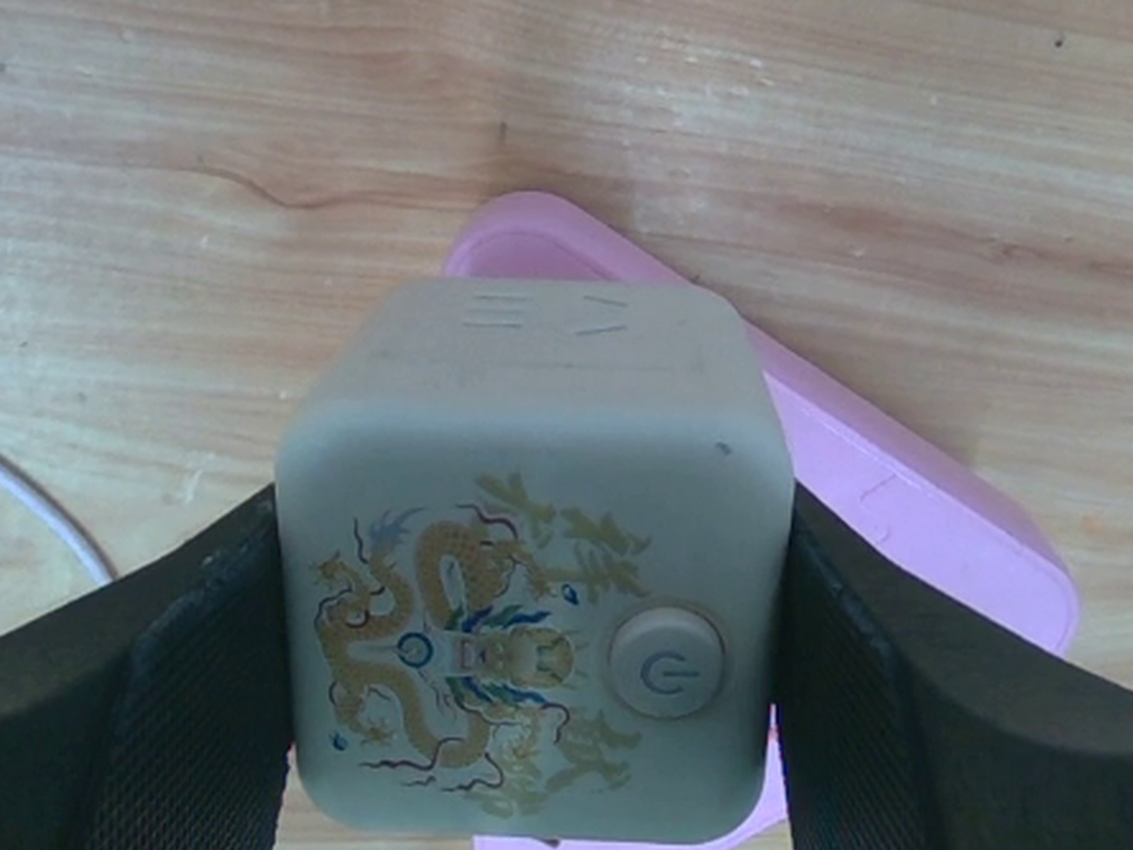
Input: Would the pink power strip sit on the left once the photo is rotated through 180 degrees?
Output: Yes
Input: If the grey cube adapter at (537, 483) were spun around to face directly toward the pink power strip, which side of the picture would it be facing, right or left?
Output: Right
